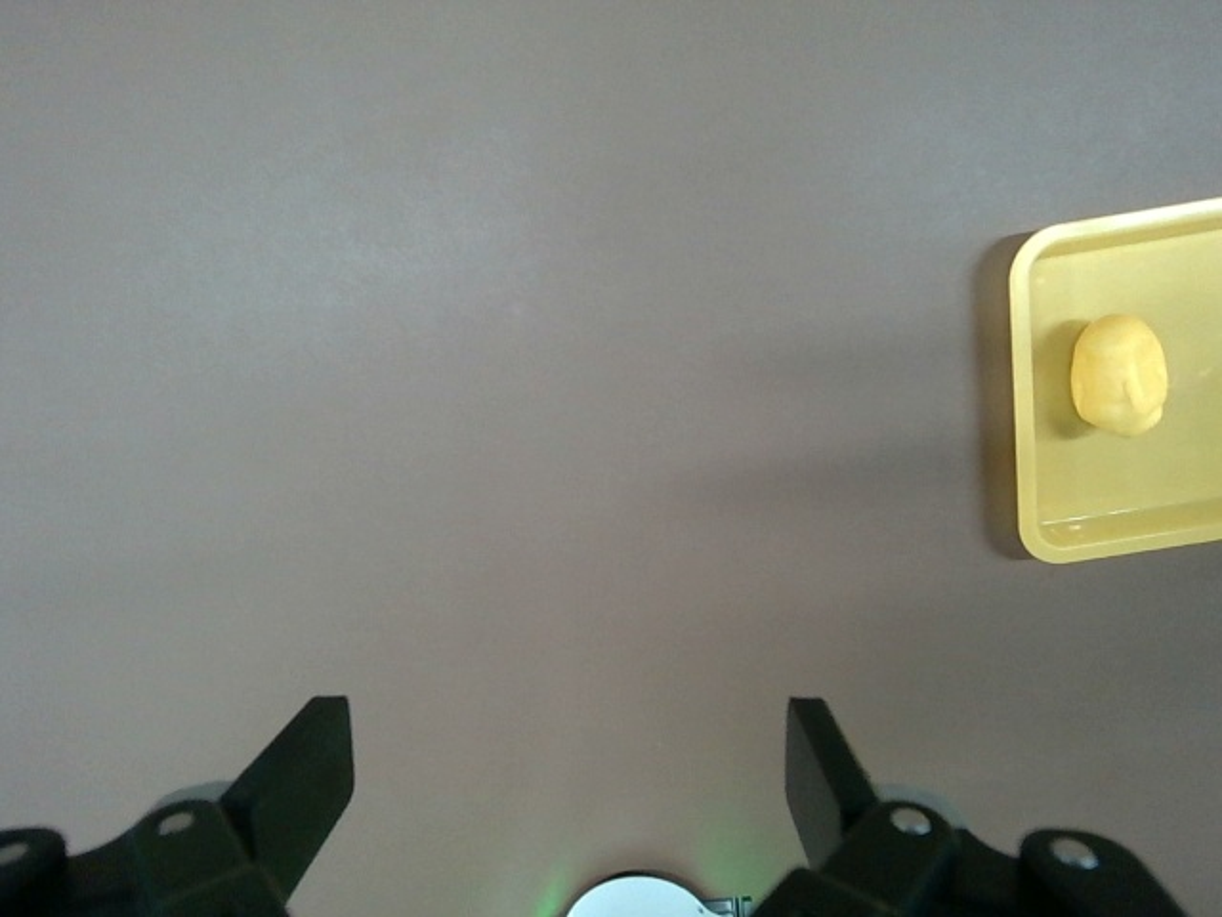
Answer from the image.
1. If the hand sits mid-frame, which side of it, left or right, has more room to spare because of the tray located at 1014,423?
left
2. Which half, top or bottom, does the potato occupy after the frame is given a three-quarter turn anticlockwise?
bottom
